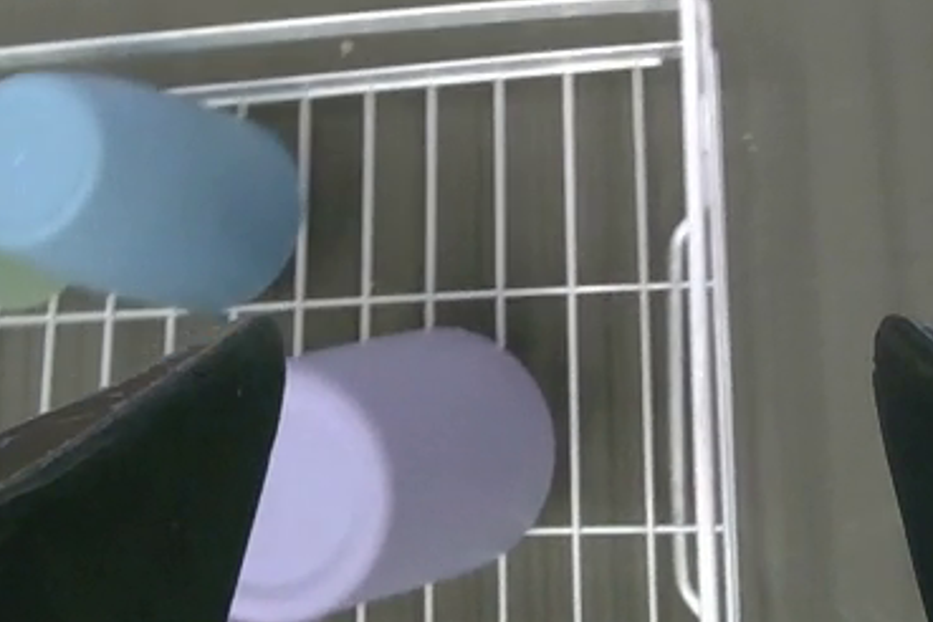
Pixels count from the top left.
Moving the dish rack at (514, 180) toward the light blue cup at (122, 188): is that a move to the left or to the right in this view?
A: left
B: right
A: left
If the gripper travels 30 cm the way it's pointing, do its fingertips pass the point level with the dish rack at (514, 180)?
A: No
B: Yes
B: Yes
